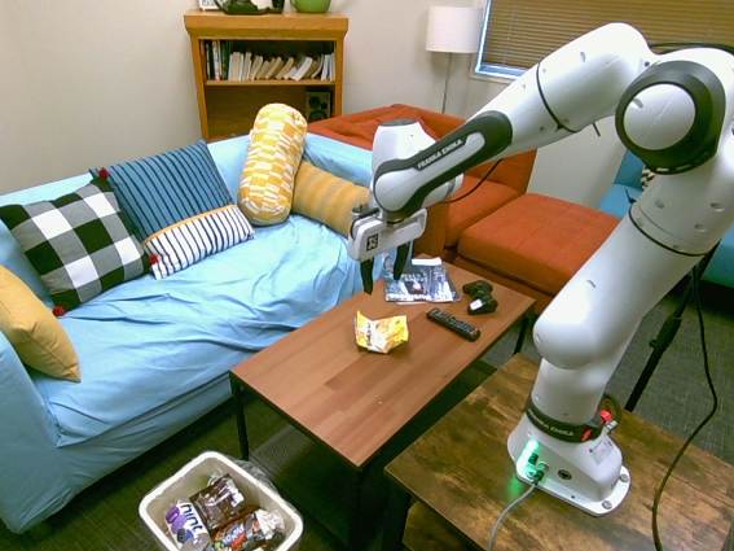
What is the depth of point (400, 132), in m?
0.91
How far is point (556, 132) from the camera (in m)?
0.72
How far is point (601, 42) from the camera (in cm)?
62.3
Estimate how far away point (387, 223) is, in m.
1.01
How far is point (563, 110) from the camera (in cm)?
67.7
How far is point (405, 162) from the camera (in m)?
0.82
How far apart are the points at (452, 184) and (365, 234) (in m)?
0.18
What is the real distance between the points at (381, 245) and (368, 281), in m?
0.09
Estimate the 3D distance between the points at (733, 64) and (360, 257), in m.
0.61
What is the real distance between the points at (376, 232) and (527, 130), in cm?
36.2
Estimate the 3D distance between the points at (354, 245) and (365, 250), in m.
0.03
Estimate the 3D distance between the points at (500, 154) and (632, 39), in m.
0.20
